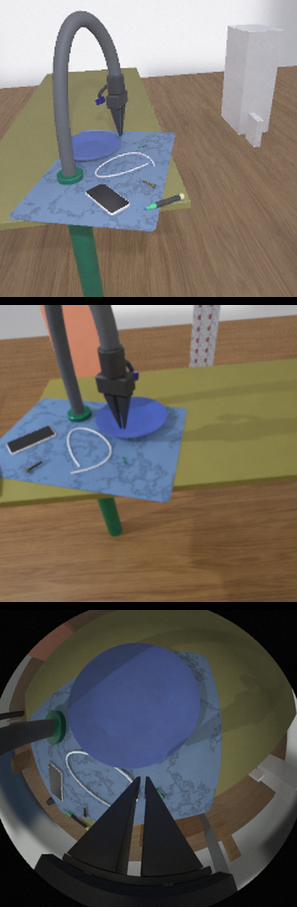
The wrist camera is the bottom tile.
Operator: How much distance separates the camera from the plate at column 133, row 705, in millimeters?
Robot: That's 158 mm.
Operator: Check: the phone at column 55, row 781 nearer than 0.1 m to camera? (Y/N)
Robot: N
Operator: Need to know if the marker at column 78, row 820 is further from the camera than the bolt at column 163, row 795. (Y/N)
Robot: Y
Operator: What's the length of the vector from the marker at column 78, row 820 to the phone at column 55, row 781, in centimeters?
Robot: About 19.1 cm apart.
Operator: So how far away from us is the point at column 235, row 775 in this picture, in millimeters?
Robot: I'd say 206 mm.
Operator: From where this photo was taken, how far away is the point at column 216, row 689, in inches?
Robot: It's about 5.5 in away.
